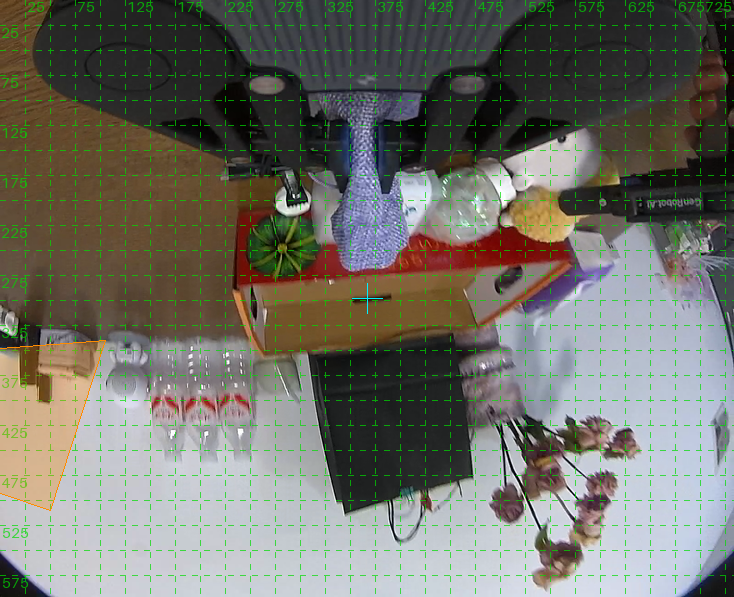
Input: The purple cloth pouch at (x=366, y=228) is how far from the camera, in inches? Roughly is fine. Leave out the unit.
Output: 5
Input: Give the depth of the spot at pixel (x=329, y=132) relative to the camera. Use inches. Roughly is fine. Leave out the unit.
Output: 4
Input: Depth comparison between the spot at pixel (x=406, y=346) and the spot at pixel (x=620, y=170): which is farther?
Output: spot at pixel (x=406, y=346)
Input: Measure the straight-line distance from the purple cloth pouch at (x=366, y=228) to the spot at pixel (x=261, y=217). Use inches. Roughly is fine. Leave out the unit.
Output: 6
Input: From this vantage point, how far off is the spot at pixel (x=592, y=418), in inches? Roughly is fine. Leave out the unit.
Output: 19
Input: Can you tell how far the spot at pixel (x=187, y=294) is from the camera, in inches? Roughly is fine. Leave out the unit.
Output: 15
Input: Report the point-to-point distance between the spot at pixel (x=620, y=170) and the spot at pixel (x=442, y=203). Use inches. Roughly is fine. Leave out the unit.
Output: 10
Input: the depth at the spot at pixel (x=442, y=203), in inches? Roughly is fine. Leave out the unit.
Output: 10
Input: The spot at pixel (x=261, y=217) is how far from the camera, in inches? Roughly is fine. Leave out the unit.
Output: 10
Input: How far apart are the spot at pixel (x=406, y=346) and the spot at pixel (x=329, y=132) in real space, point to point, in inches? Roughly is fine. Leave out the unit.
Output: 21
